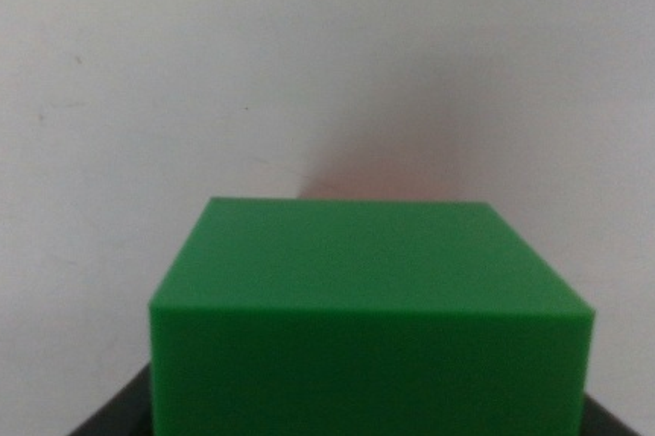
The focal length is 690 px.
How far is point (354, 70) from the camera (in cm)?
19.7
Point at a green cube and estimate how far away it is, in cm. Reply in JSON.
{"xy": [371, 331], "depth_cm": 8.2}
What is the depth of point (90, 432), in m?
0.087
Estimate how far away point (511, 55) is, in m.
0.196
